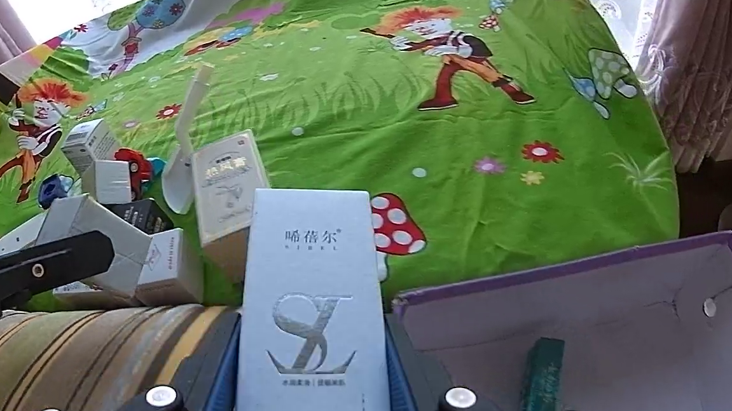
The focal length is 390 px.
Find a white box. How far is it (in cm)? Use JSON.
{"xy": [311, 331], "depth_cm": 10.5}
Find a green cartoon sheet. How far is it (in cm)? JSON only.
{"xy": [453, 81], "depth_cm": 35.9}
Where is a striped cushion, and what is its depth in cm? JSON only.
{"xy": [96, 357], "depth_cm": 17.1}
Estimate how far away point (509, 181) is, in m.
0.268
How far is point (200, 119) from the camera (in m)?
0.411
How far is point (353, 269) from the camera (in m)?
0.117
